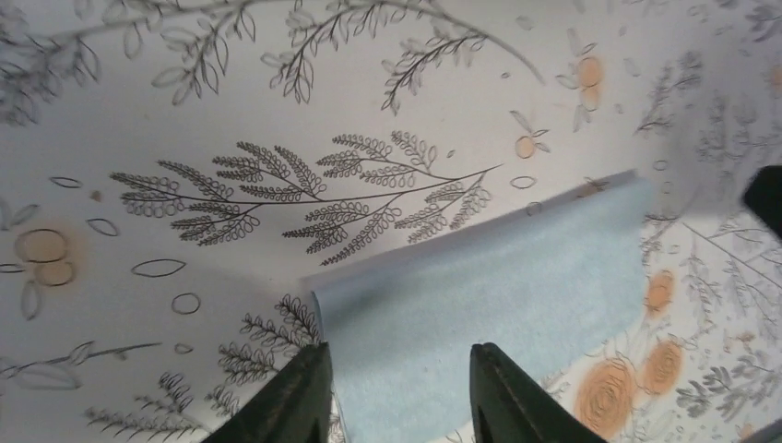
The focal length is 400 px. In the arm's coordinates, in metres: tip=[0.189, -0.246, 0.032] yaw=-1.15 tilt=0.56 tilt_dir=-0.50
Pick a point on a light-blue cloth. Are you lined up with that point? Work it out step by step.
Light-blue cloth: at (527, 283)
Going straight down, the gripper lands at: (357, 324)
Error right in the image ≈ 0.067 m
Error up in the image ≈ 0.004 m
Image right, in the arm's axes = (cos(yaw), sin(yaw)) = (cos(-1.15), sin(-1.15)) = (0.408, -0.913)
Image up, in the arm's axes = (-sin(yaw), cos(yaw)) = (0.913, 0.408)
Move = error right * image right + error up * image up = 0.067 * (0.408, -0.913) + 0.004 * (0.913, 0.408) = (0.031, -0.060) m
Target = tip + move = (0.189, -0.246) + (0.031, -0.060) = (0.220, -0.306) m
Distance to move = sqrt(0.031^2 + (-0.060)^2) = 0.068 m
Lined up (within 0.02 m)? 0.068 >= 0.02, so no
